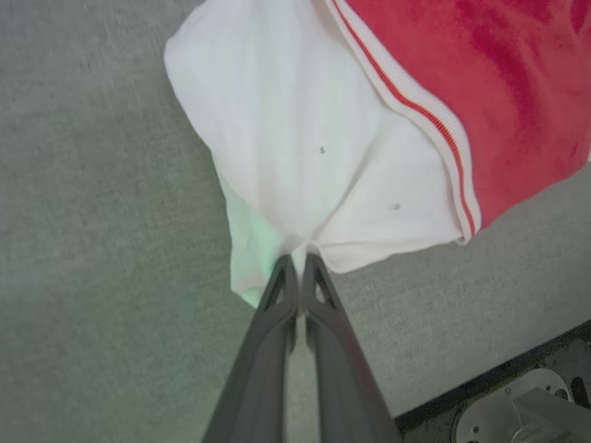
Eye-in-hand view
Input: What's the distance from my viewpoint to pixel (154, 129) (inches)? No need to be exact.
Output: It's 6 in away.
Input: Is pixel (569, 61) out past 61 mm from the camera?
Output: Yes.
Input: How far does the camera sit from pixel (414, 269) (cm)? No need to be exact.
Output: The depth is 15 cm.
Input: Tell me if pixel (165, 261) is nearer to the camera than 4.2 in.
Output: No.
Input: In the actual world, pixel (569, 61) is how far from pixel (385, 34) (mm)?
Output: I get 108 mm.
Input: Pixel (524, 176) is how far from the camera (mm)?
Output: Looks like 152 mm.
